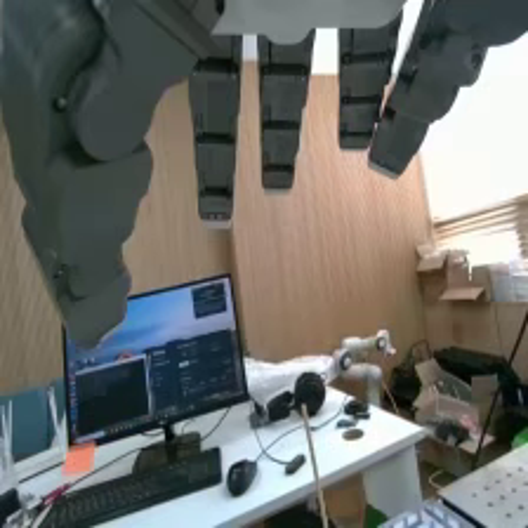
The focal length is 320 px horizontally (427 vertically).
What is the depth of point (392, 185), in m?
3.459
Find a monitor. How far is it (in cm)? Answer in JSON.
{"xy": [177, 354], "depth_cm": 104.1}
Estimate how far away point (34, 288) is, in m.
2.404
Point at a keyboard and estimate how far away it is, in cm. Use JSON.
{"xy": [111, 498], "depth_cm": 81.3}
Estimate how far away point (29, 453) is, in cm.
203.5
